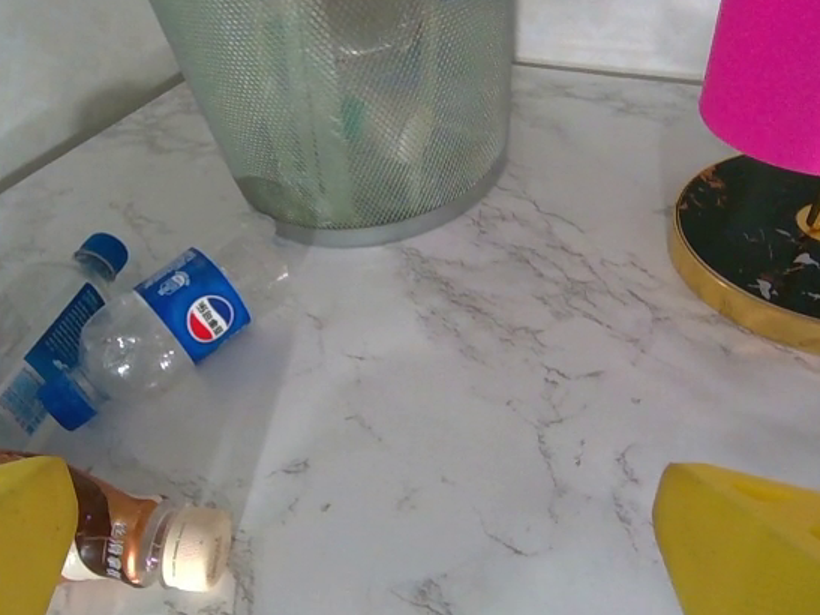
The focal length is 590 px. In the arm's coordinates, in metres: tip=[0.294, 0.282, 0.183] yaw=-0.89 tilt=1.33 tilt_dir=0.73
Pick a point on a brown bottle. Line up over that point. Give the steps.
Brown bottle: pixel (129, 542)
Spot straight below the gripper: below the image
Gap right in the image ~ -0.123 m
Gap up in the image ~ 0.062 m
Image right, in the arm's axes = (cos(yaw), sin(yaw)) = (cos(-0.89), sin(-0.89)) = (0.629, -0.777)
Image up, in the arm's axes = (-sin(yaw), cos(yaw)) = (0.777, 0.629)
Move = gap right * image right + gap up * image up = -0.123 * (0.629, -0.777) + 0.062 * (0.777, 0.629) = (-0.029, 0.135) m
Goal = tip + move = (0.294, 0.282) + (-0.029, 0.135) = (0.265, 0.417) m
Length of the move = sqrt((-0.029)**2 + 0.135**2) = 0.138 m
Lined up already (within 0.02 m)? 0.138 >= 0.02, so no
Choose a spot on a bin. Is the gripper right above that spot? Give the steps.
Bin: pixel (332, 95)
Spot straight below the gripper: below the image
Gap right in the image ~ -0.029 m
Gap up in the image ~ 0.261 m
Image right, in the arm's axes = (cos(yaw), sin(yaw)) = (cos(-0.89), sin(-0.89)) = (0.629, -0.777)
Image up, in the arm's axes = (-sin(yaw), cos(yaw)) = (0.777, 0.629)
Move = gap right * image right + gap up * image up = -0.029 * (0.629, -0.777) + 0.261 * (0.777, 0.629) = (0.185, 0.187) m
Goal = tip + move = (0.294, 0.282) + (0.185, 0.187) = (0.479, 0.469) m
Length of the move = sqrt(0.185**2 + 0.187**2) = 0.263 m
Lined up (within 0.02 m)? 0.263 >= 0.02, so no
